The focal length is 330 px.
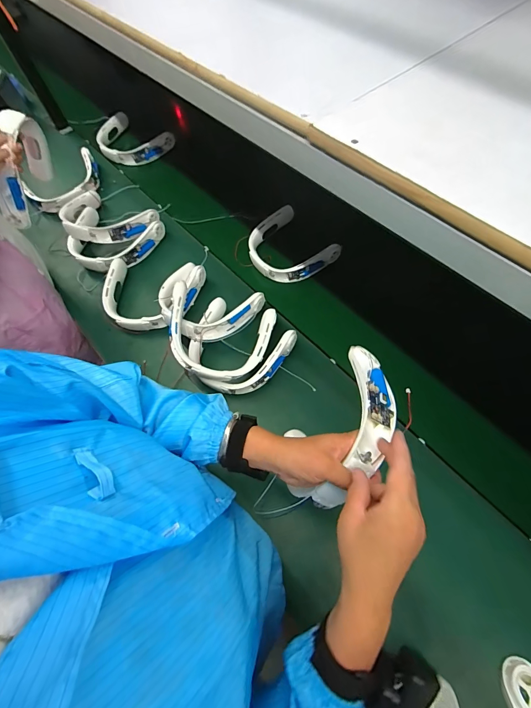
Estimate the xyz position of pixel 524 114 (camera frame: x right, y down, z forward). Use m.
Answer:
(0.285, -0.261, 0.358)

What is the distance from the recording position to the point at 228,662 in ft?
0.74

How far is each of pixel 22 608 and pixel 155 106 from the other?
2.59 m

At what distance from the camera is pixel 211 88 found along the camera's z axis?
0.48 meters

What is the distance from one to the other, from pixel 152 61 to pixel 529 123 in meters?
0.55

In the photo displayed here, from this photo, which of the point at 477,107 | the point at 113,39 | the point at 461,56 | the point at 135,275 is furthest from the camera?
the point at 135,275

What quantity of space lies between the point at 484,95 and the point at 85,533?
573 mm

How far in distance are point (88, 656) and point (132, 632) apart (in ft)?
0.09

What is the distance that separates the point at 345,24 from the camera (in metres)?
0.54

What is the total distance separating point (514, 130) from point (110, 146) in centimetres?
130.6

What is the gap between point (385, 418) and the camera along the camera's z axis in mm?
394

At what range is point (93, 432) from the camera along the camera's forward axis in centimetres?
26.9

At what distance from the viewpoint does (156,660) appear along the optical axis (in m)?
0.20

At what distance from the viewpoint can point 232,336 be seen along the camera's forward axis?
2.536ft

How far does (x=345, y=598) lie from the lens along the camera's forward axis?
0.28 m

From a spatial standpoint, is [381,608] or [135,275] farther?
[135,275]

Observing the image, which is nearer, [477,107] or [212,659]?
[212,659]

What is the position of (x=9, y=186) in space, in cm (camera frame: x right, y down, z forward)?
(-55.5, -36.2, 75.6)

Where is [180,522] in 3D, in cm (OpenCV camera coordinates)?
(-6.6, 13.3, 25.4)

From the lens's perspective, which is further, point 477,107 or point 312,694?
point 477,107

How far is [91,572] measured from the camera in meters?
0.19

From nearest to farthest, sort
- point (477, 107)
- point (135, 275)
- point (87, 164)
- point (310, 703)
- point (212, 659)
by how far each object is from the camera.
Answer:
point (212, 659) < point (310, 703) < point (477, 107) < point (135, 275) < point (87, 164)

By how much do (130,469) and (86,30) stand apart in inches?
34.22
